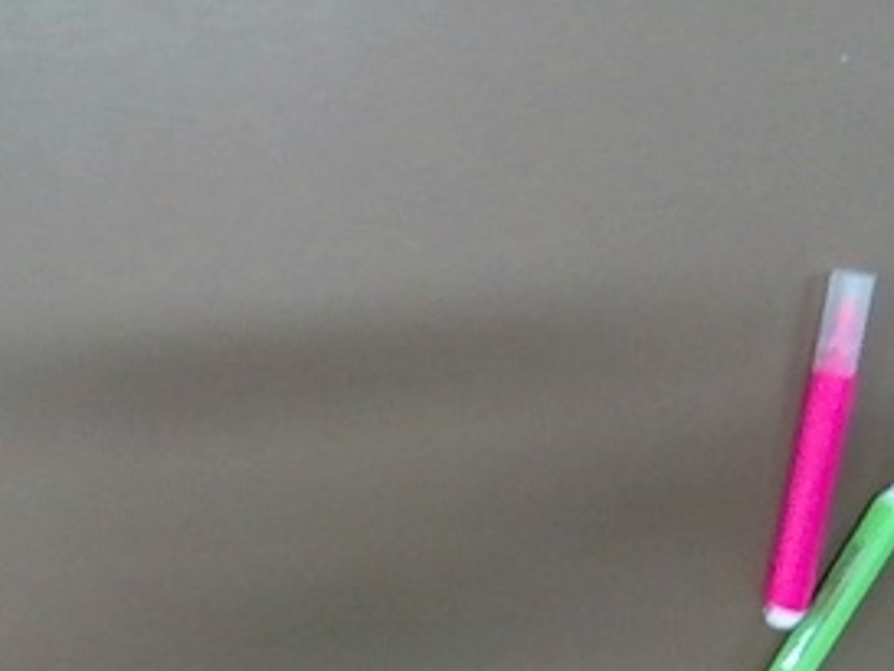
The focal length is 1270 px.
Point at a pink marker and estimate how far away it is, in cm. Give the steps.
Location: (826, 404)
Edge pixels: (783, 625), (853, 272)
Span in pixels = √((853 - 783)² + (625 - 272)²) = 360 px
Real span ≈ 13.0 cm
Distance = focal length · real span / span in pixels = 1270 · 13.0 / 360 = 45.9 cm
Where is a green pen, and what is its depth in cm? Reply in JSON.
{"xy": [892, 512], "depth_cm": 45.9}
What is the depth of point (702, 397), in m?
0.452
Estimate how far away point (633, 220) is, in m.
0.429
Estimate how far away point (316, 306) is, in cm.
42.6
